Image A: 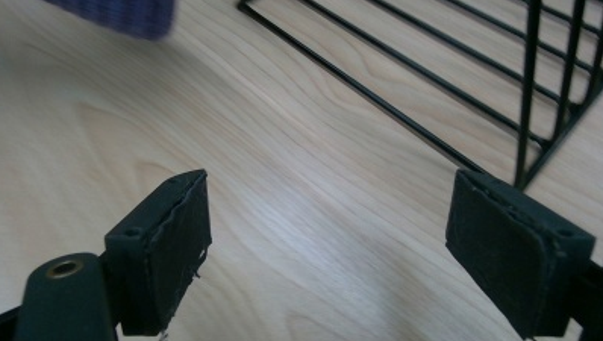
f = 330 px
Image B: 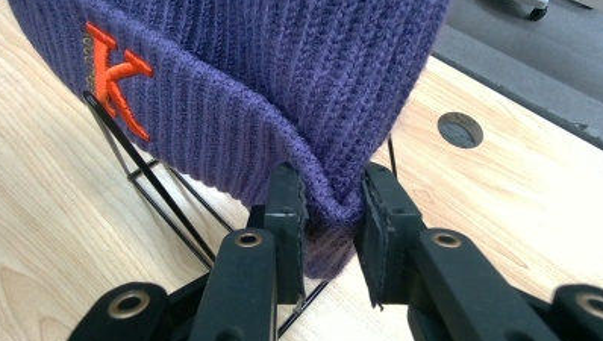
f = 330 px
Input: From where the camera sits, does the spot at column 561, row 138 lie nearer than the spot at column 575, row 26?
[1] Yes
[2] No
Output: [1]
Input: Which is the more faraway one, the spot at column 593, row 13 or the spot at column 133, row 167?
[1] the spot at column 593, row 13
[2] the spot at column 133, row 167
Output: [1]
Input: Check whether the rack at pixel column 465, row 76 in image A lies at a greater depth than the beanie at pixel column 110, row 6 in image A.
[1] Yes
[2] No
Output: [1]
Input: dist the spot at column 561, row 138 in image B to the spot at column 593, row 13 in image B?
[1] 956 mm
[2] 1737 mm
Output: [2]
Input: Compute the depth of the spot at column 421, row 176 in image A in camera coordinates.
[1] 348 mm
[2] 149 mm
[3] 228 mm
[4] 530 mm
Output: [2]
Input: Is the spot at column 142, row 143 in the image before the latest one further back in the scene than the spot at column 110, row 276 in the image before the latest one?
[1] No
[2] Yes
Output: [2]
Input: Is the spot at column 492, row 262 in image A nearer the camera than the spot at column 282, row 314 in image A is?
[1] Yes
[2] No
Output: [1]
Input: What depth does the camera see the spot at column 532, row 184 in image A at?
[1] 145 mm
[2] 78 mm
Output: [1]
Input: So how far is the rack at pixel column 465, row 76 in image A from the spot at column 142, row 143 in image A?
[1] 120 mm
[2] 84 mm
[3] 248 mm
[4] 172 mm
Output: [4]
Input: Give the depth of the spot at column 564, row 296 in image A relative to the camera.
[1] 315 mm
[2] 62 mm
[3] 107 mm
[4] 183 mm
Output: [2]
